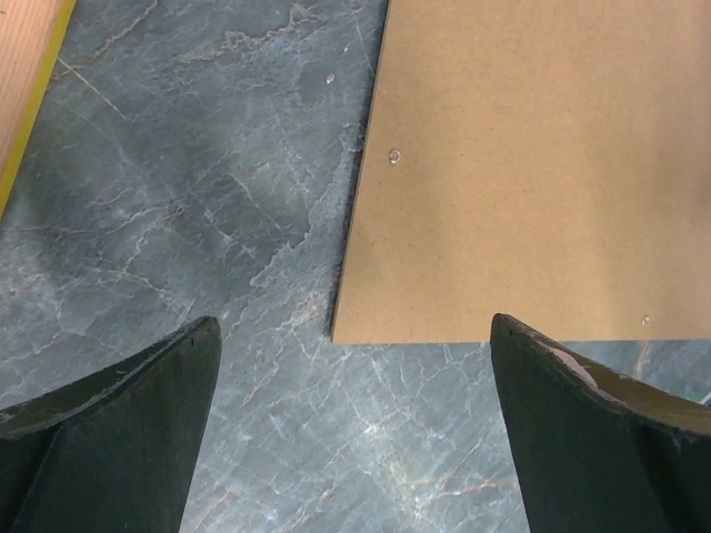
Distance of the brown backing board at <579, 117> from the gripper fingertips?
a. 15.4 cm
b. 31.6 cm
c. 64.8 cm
a. 15.4 cm
